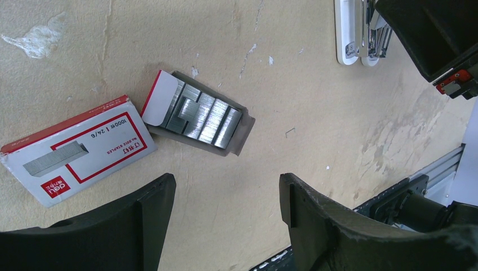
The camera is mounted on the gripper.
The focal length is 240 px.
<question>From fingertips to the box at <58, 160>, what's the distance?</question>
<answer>roughly 9.6 cm</answer>
